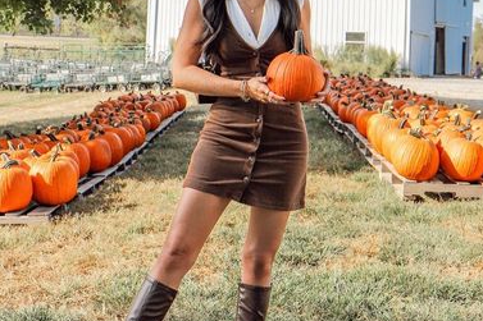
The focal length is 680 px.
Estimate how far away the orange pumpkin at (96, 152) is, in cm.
691.8
